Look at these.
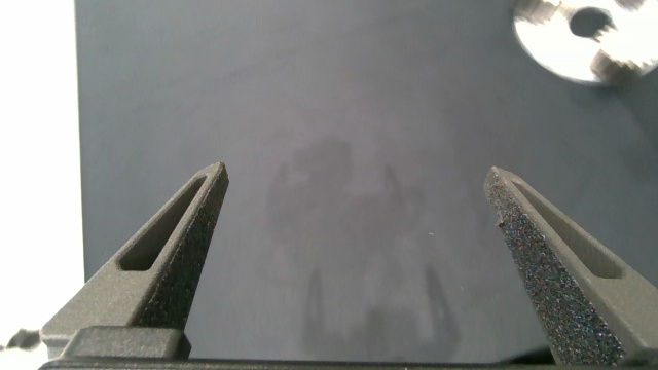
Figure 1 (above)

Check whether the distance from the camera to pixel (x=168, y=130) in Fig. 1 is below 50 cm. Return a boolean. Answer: True
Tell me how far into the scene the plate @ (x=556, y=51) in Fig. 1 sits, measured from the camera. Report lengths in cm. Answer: 35.1
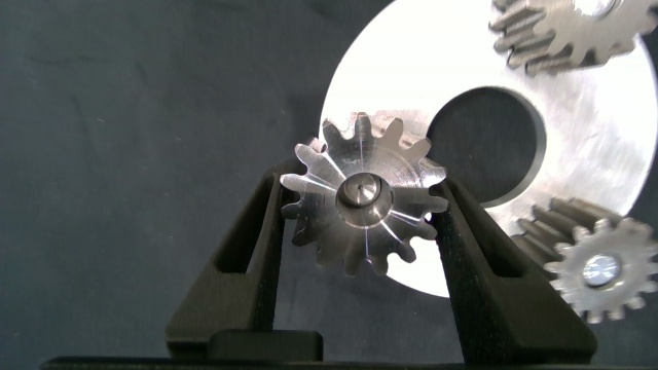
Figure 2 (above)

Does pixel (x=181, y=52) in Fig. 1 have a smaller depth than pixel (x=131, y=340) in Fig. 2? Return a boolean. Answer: False
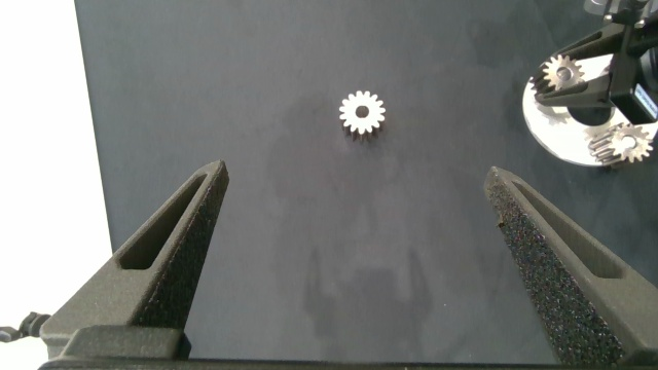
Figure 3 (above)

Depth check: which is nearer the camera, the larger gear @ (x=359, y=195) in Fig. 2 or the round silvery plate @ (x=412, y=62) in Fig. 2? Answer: larger gear
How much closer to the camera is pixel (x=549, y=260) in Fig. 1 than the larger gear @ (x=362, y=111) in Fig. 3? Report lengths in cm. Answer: 29.4
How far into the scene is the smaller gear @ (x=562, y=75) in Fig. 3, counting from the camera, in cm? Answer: 36.1
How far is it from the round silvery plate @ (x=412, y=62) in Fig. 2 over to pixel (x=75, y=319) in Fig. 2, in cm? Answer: 20.7
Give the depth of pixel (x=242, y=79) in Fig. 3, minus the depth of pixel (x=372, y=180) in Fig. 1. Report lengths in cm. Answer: 9.5
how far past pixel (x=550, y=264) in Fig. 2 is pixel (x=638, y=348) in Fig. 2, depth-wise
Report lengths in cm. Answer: 4.7
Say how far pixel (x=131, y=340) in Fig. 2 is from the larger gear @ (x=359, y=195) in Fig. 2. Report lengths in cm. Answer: 15.4
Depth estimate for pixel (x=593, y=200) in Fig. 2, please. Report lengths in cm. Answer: 14.4
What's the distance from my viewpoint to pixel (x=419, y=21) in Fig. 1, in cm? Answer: 38.9
